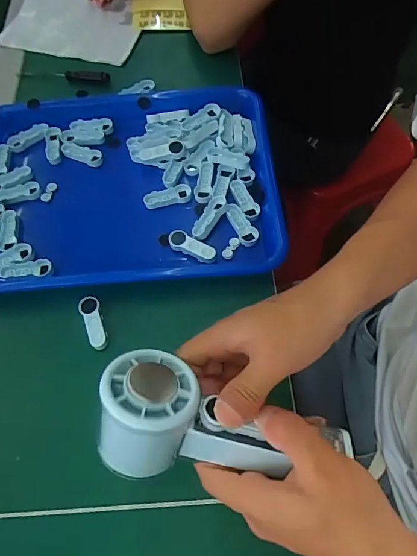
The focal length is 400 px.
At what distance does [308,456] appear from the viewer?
220 millimetres

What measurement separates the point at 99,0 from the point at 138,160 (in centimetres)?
28.4

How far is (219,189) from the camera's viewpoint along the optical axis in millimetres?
428

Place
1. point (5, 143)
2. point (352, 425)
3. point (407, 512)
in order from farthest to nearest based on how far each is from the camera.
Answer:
point (5, 143), point (352, 425), point (407, 512)

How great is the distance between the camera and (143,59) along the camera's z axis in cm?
51.3

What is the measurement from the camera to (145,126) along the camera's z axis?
46.4cm

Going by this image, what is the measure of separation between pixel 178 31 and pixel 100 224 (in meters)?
0.312

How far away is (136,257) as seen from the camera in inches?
15.91

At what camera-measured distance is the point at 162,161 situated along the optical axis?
0.442m

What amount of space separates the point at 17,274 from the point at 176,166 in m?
0.198

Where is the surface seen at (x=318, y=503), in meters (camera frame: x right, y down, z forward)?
(0.058, 0.118, 0.211)

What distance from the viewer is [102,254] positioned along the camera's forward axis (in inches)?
16.06

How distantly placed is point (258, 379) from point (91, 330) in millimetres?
183

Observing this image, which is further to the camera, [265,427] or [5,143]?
[5,143]

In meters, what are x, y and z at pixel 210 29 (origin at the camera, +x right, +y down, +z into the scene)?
(0.003, -0.303, 0.491)

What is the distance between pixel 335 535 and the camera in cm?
21.0

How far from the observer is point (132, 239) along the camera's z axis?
41.5 cm

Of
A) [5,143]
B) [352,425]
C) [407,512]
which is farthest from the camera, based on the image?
[5,143]

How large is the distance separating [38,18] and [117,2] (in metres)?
0.110

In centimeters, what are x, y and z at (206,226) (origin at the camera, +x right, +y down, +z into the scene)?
(-0.2, -5.1, 40.3)

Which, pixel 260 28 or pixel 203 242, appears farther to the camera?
pixel 260 28

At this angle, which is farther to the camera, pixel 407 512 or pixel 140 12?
pixel 140 12

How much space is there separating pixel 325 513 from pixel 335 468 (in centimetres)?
2.3
